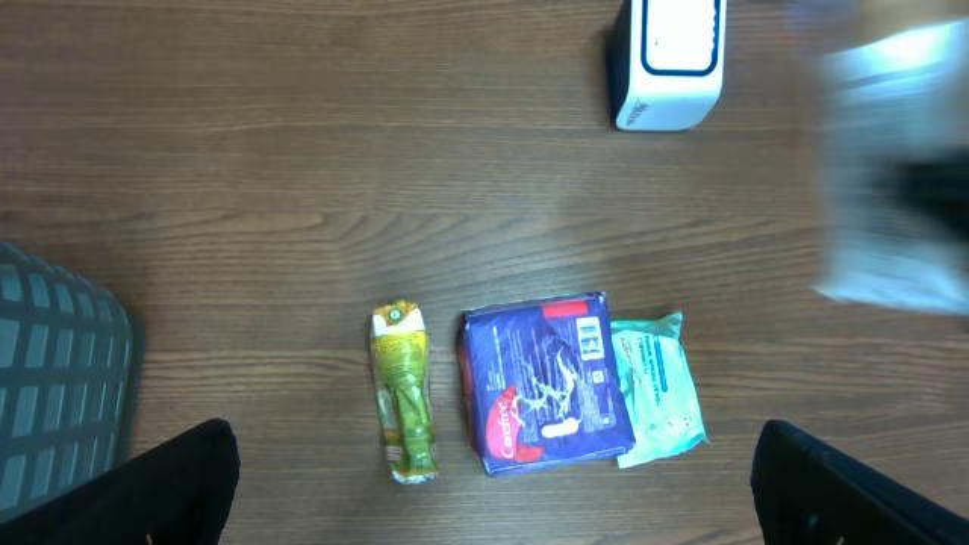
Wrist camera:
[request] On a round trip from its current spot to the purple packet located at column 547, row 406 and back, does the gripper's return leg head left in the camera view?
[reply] yes
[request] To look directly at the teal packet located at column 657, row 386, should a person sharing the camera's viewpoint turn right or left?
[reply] right
